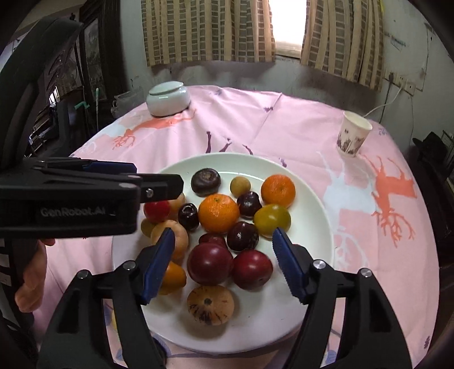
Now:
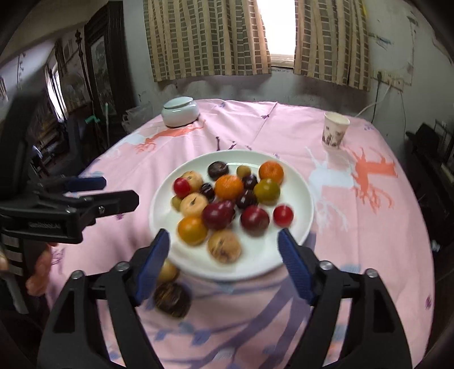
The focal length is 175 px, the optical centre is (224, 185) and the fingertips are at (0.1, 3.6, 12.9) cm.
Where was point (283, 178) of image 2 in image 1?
[294, 199]
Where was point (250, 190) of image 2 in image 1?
[248, 218]
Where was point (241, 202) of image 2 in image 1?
[236, 238]
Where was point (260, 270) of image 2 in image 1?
[257, 345]
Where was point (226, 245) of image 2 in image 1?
[214, 306]
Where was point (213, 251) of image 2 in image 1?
[196, 313]
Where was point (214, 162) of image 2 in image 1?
[202, 170]
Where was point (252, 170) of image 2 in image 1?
[252, 183]
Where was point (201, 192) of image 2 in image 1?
[179, 216]
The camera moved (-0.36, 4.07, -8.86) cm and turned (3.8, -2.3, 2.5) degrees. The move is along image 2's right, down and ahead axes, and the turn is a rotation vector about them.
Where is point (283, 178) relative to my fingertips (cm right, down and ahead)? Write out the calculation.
Same point in image 1: (294, 199)
Lens distortion: small
Without the rotation = (294, 199) rotated by (-3.8, 2.3, -2.5) degrees = (304, 208)
Parallax in y = 208 - 178 = 30 px
Pixels from centre = 208 - 185 = 23 px
Depth = (focal length * move down - pixels from centre * move ahead) / parallax = (175 * 4.07 - 23 * (-8.86)) / 30 = (712.25 - (-203.78)) / 30 = 916.03 / 30 = 30.5 cm
Right of the camera: about 10.6 cm
Down from the camera: about -1.3 cm
Offset = (right, down, depth) - fingertips = (10.6, -1.3, 30.5) - (0.1, 3.6, 12.9) = (10.5, -4.9, 17.6) cm
Between the fingers? no
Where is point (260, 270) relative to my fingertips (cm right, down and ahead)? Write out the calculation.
Same point in image 1: (257, 345)
Lens distortion: too large to triangulate
Depth: about 17.5 cm
Right of the camera: about 4.0 cm
Down from the camera: about 9.5 cm
Offset = (right, down, depth) - fingertips = (4.0, 9.5, 17.5) - (0.1, 3.6, 12.9) = (3.9, 5.9, 4.6) cm
Between the fingers? no
